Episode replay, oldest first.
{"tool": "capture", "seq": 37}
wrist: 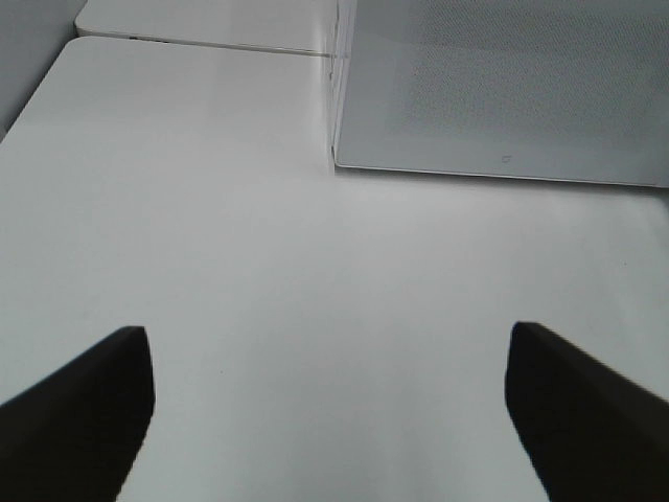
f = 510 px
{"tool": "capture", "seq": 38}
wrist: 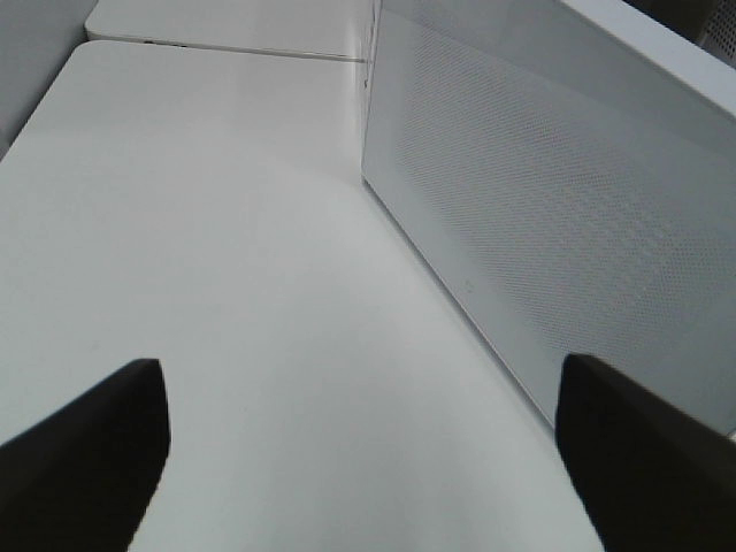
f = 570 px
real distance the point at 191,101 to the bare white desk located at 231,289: 24.8 centimeters
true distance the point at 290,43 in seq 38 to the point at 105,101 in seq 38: 21.8 centimeters
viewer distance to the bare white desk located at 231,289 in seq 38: 42.6 centimeters
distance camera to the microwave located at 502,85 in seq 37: 41.9 centimeters
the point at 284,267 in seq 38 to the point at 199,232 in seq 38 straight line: 7.9 centimeters
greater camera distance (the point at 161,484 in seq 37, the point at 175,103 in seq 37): The point at 175,103 in seq 37
